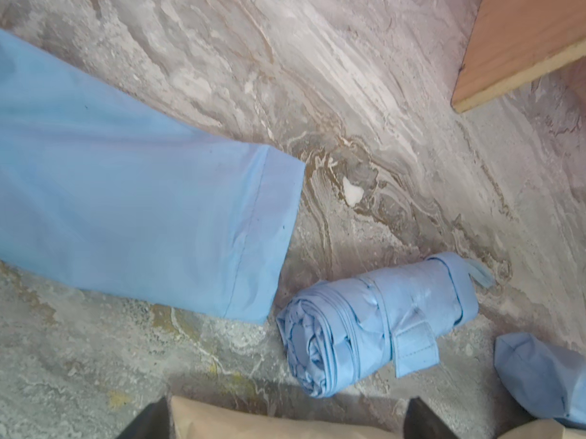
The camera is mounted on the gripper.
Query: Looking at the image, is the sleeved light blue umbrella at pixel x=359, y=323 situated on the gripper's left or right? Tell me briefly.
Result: Should be right.
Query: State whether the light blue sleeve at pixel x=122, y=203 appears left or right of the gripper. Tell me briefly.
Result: left
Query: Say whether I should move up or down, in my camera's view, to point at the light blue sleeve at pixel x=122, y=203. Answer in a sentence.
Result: That's a move up.
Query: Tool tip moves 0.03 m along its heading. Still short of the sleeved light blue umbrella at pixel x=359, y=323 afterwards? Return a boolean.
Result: True
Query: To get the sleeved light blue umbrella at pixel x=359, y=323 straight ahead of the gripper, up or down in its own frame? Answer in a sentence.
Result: Shift down.
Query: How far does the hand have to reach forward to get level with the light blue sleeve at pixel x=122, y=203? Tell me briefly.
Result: Approximately 0.077 m.
